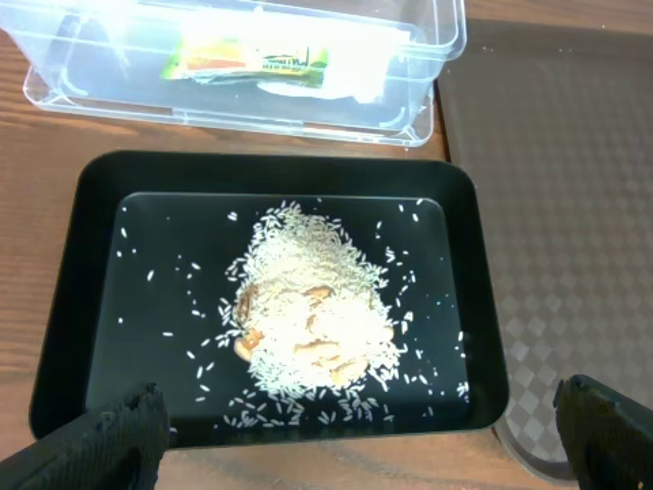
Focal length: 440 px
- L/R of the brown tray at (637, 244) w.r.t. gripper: Right
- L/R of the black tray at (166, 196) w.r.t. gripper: Left
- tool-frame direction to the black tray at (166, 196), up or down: Down
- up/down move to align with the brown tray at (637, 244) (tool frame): Down 9.1 cm
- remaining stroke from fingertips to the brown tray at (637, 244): 26.5 cm
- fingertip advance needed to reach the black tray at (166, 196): 23.9 cm
